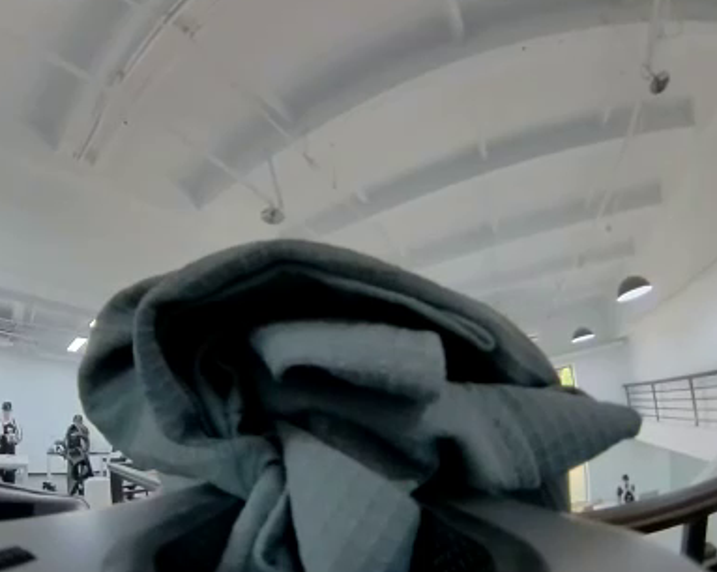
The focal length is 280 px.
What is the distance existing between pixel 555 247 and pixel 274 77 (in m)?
4.700

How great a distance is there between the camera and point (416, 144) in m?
2.879

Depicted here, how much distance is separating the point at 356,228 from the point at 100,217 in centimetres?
297.6

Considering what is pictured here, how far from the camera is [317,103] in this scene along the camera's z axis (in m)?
2.175

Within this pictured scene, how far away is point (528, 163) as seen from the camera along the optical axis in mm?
3100

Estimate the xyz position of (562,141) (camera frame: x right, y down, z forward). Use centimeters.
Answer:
(225.0, -166.5, 271.5)

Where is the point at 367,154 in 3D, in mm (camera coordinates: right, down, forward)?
(111, -1385, 2903)

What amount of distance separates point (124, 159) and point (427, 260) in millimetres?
4188

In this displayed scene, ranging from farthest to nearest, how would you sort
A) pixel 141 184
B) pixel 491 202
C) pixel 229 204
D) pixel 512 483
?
1. pixel 491 202
2. pixel 229 204
3. pixel 141 184
4. pixel 512 483

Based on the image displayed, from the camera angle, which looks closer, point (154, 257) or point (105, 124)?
point (105, 124)

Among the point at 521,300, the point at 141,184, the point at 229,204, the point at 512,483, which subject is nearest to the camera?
the point at 512,483

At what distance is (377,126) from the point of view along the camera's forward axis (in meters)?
2.598

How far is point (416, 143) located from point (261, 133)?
1.540m

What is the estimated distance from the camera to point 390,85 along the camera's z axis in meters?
1.971

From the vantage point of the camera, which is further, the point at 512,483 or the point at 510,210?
the point at 510,210

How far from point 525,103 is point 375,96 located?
157.9 cm

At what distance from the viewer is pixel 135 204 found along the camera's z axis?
7.084 ft

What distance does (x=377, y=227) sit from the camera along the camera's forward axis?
13.007 ft

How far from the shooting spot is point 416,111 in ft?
8.178

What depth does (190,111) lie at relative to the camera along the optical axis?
6.226ft

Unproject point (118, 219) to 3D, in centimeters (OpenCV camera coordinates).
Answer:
(-207.0, -67.0, 200.1)

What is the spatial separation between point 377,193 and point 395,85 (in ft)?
5.185

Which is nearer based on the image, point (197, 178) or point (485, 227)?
point (197, 178)
